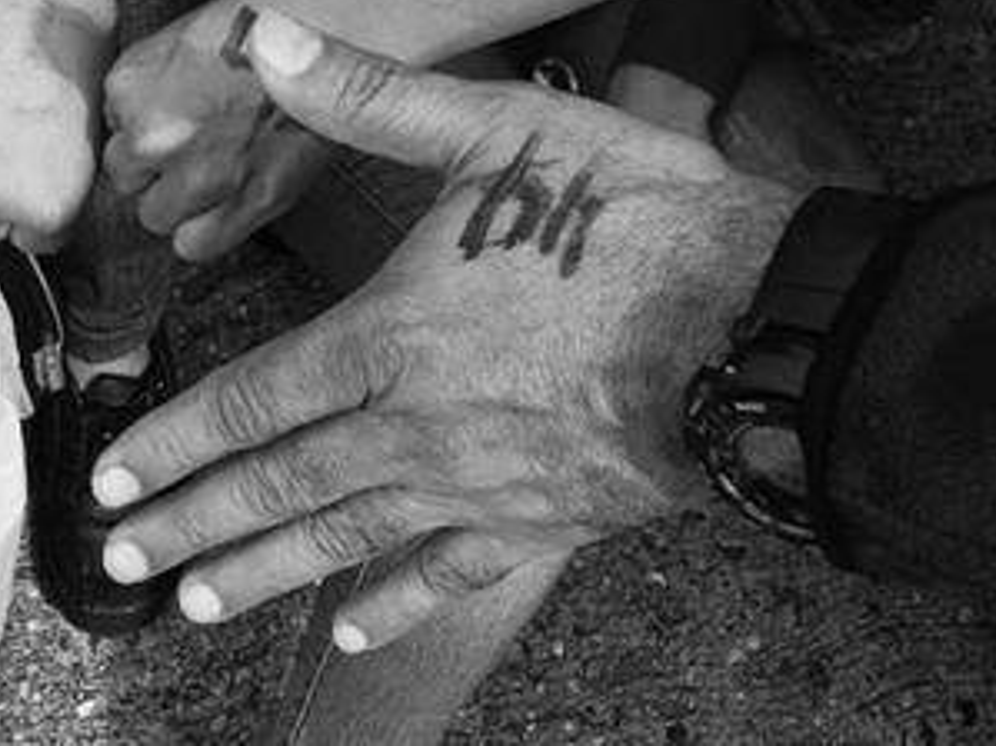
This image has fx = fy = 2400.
* **viewer distance to the sneaker:** 105 cm
